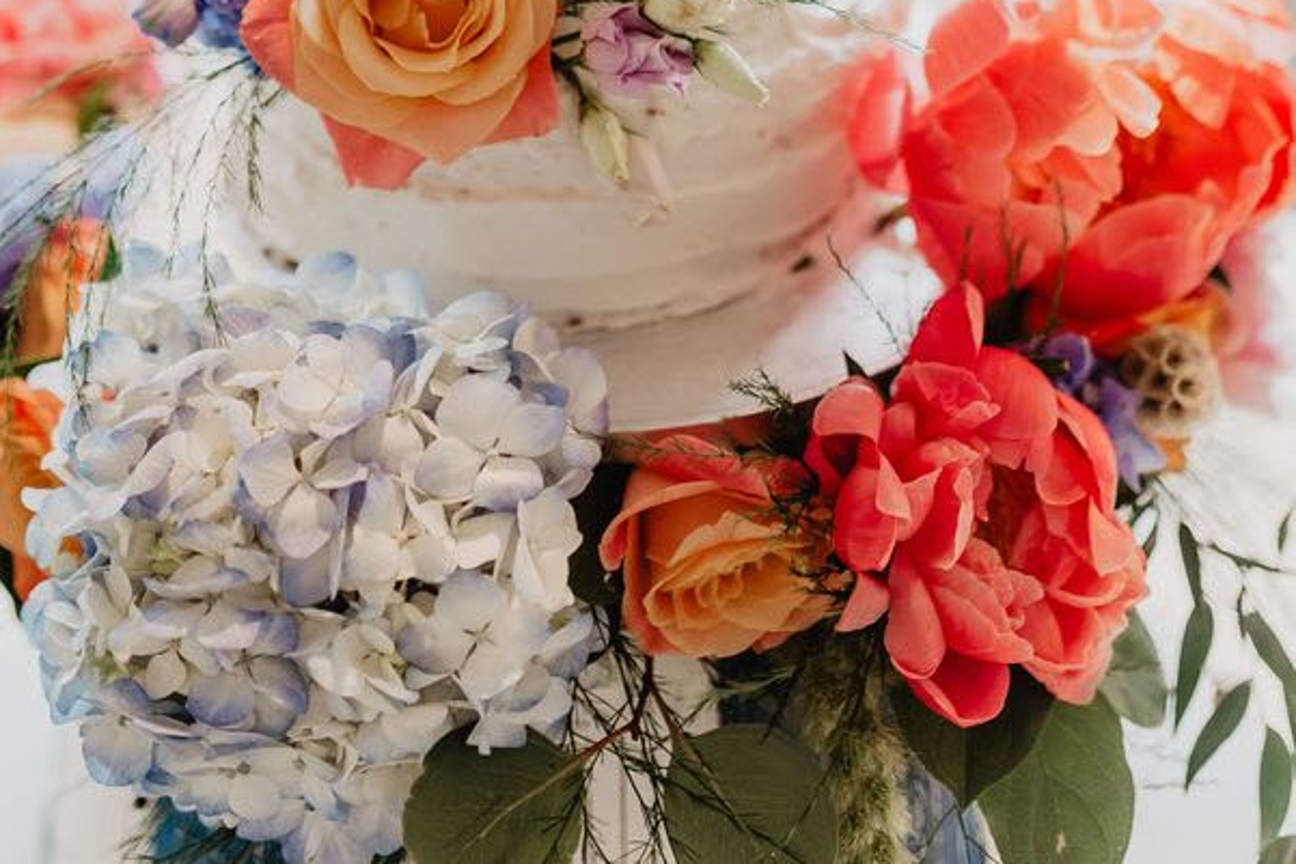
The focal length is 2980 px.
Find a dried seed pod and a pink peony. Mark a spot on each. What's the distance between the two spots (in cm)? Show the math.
Dried seed pod: pixel (1172, 380), depth ≈ 87.8 cm
Pink peony: pixel (975, 520), depth ≈ 82.3 cm
Offset across the image ≈ 7.4 cm
Depth offset = 87.8 - 82.3 = 5.5 cm
Total distance = sqrt(offset across the image^2 + depth offset^2) = sqrt(7.4^2 + 5.5^2) = 9.2 cm
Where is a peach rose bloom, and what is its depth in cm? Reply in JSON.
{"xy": [415, 18], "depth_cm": 80.3}
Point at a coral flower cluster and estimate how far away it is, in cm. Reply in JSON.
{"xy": [1090, 98], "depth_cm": 85.2}
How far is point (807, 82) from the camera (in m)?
0.88
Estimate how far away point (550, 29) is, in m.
0.82
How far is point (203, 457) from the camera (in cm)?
79.7
